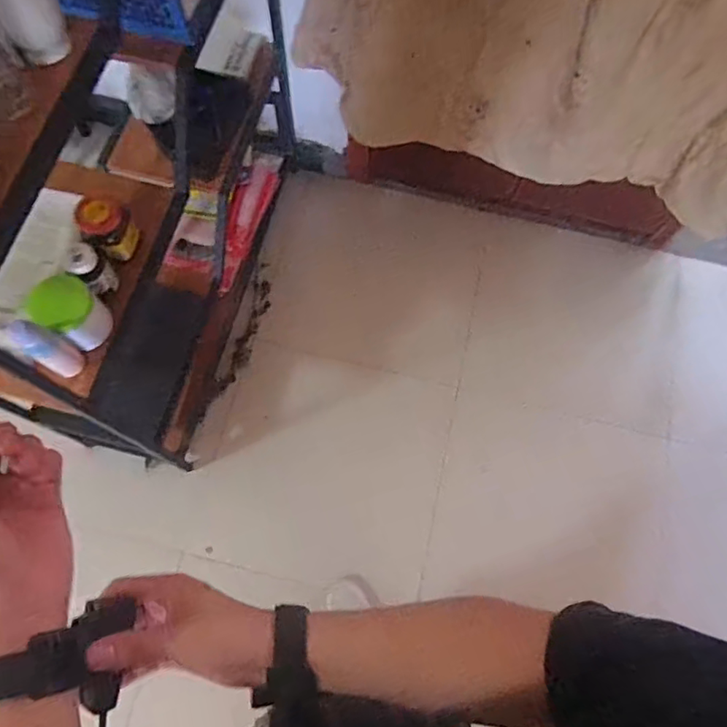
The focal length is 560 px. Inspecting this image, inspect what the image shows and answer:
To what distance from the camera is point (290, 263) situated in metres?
1.626

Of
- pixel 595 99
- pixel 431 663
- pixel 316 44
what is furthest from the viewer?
pixel 316 44

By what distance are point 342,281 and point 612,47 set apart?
87.0 centimetres

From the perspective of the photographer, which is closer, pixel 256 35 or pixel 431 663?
pixel 431 663

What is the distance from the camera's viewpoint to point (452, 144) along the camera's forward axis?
4.609 ft

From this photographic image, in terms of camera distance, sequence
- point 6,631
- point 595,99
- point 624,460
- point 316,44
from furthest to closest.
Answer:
1. point 624,460
2. point 316,44
3. point 595,99
4. point 6,631

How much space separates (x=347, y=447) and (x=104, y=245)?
93.1 centimetres

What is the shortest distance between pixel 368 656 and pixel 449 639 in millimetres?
62

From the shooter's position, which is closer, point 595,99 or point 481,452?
point 595,99

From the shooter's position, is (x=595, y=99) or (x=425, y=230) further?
(x=425, y=230)

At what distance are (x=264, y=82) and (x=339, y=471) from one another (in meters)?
1.041

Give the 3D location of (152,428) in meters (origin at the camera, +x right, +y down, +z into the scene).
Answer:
(-0.440, 0.136, 1.164)

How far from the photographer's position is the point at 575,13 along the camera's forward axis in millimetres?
1045

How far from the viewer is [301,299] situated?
163.1 cm

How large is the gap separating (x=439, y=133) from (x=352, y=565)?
1.168m

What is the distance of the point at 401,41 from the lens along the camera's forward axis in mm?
1192

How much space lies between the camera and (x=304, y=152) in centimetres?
169.1

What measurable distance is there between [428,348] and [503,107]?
0.667 meters

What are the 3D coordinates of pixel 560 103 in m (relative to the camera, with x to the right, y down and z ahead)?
(0.428, -0.567, 1.223)

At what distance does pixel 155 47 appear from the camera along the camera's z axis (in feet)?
3.185

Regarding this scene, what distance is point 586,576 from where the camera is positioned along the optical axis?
1.589 meters

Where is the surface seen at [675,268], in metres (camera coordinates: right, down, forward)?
(0.987, -0.301, 1.772)

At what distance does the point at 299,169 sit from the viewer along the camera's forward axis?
5.724 ft
